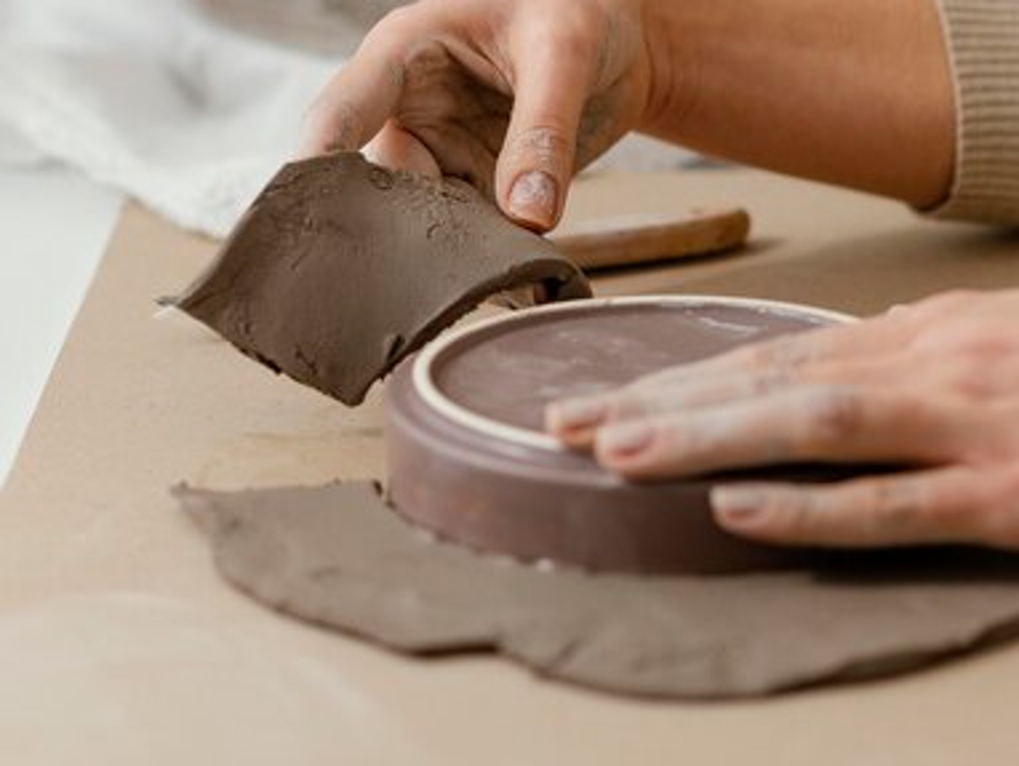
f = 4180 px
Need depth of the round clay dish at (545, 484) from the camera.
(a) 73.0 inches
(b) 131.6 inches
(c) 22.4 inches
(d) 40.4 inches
(d)

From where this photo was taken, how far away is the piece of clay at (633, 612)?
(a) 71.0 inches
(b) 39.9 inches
(b)

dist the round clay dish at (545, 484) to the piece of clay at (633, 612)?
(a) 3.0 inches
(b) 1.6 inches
(b)

